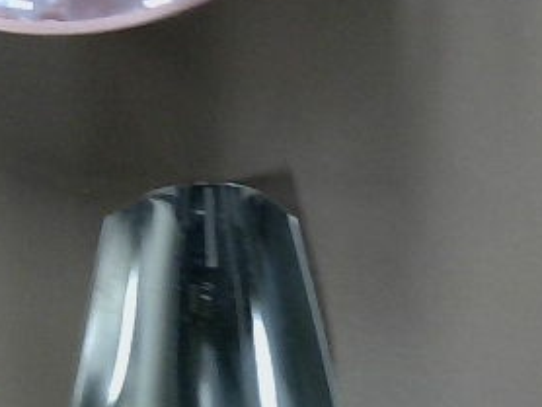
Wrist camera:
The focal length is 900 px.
> Say the depth of pixel (461,396). Measure in centimeters. No need to be exact. Answer in JSON.
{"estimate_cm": 33}
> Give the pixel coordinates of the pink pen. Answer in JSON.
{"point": null}
